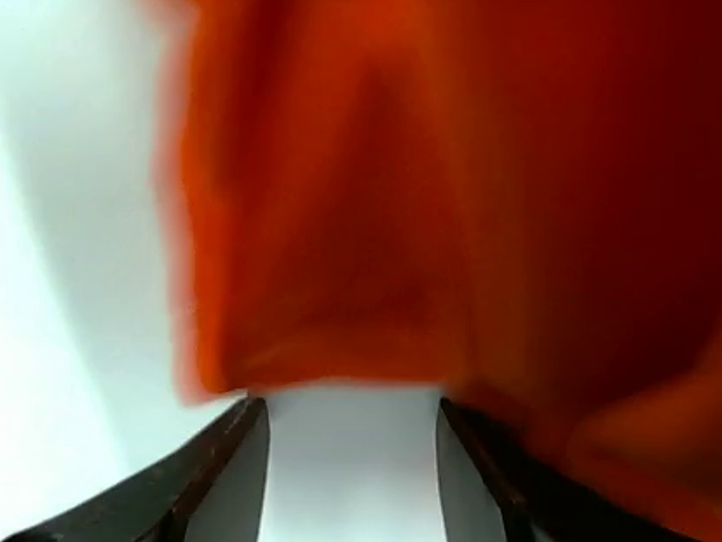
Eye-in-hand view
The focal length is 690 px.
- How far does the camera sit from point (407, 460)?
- roughly 15.7 cm
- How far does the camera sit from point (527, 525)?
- roughly 7.6 cm
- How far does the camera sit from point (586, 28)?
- roughly 9.2 cm
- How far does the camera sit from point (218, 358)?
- roughly 13.0 cm
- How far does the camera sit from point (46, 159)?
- roughly 11.7 cm
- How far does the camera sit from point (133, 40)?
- roughly 10.3 cm
